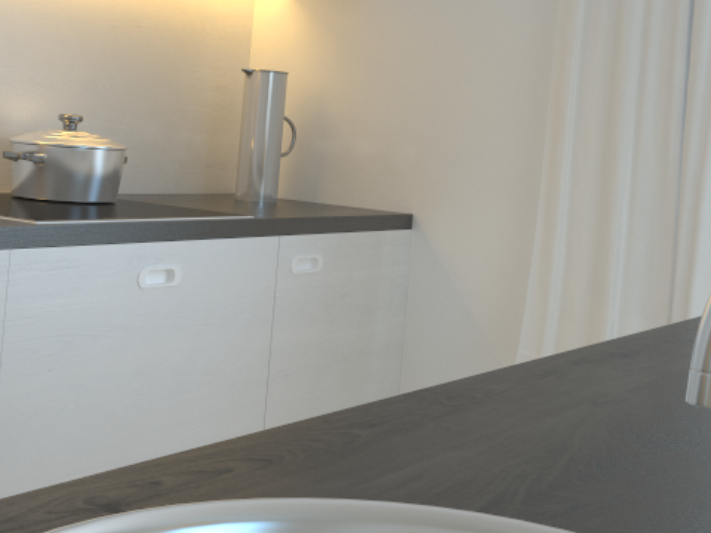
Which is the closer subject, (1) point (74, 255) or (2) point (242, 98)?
(1) point (74, 255)

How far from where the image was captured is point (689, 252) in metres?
2.99

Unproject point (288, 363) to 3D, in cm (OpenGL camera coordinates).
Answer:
(-16, -22, -311)

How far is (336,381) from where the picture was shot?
10.8ft

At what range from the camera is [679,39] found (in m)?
3.00

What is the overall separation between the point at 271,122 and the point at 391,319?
613 millimetres

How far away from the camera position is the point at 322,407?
10.7ft

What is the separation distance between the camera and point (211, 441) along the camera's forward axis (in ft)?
9.52

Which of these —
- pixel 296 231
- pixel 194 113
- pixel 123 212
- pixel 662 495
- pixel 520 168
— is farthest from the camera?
pixel 194 113

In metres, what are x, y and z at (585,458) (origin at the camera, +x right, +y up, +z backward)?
(0.16, -0.14, -0.96)

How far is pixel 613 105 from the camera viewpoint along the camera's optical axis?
3.10 metres

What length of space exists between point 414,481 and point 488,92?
260 cm

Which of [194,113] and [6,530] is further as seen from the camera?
[194,113]

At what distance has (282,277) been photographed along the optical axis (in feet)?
9.99

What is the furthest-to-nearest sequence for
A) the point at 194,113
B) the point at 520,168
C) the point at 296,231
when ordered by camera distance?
1. the point at 194,113
2. the point at 520,168
3. the point at 296,231

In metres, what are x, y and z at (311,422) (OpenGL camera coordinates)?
(-0.03, -0.11, -1.00)

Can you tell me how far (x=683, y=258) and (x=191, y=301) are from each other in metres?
1.11

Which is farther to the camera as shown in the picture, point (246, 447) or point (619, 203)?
point (619, 203)

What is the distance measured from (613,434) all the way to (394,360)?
2493 millimetres

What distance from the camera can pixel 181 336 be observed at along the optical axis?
9.10 feet

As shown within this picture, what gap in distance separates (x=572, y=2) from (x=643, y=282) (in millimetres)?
699

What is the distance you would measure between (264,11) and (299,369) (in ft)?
3.77

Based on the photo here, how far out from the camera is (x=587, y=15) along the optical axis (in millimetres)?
3155
